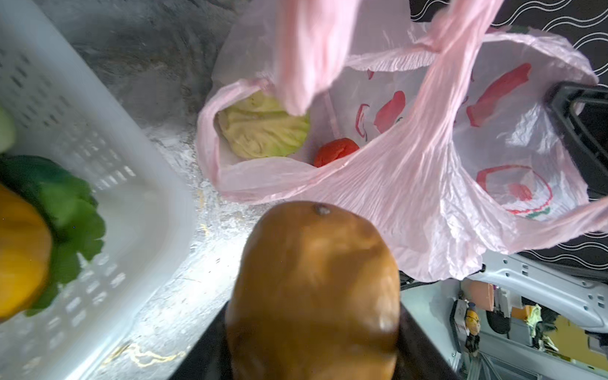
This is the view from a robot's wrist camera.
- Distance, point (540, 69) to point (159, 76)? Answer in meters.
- about 0.303 m
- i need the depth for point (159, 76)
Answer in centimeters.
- about 23.2 cm
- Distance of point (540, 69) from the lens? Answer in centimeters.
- about 15.1 cm
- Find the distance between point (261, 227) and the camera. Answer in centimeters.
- about 7.9 cm
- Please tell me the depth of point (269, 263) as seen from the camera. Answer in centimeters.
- about 7.1 cm
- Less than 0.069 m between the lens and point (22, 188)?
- no
